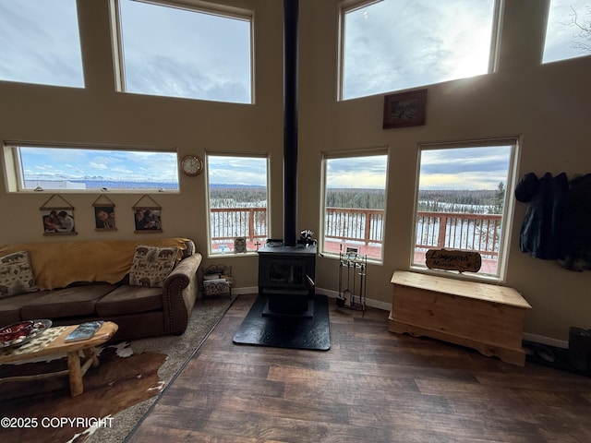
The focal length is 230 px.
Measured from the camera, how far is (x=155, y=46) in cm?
284

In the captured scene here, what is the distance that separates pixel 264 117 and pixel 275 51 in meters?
0.85

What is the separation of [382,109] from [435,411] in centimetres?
279

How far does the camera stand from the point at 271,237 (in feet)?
10.8

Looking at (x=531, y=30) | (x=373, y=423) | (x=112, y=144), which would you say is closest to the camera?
(x=373, y=423)

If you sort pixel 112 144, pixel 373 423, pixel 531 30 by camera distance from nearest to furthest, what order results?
pixel 373 423
pixel 531 30
pixel 112 144

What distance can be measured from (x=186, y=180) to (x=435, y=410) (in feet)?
10.7

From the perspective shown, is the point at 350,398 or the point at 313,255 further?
the point at 313,255

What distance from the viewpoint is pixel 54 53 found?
2.55 meters

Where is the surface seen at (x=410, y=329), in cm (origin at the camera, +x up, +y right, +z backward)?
(-110, 116, -230)

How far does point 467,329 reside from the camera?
2.08m

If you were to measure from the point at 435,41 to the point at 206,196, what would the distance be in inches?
126

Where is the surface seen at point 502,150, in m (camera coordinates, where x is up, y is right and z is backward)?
(0.71, 2.07, -2.27)

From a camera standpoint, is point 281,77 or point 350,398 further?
point 281,77

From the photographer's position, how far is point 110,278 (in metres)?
2.53

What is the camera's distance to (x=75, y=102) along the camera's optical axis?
2570 millimetres

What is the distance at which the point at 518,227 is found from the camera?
2.19 meters

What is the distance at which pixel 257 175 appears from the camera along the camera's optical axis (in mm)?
3242

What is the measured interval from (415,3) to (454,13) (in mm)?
441

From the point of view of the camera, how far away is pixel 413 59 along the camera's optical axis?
8.36ft

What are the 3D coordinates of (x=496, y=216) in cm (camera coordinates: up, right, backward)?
(5, 210, -238)

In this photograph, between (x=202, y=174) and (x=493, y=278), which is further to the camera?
(x=202, y=174)

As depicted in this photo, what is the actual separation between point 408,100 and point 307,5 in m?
1.80
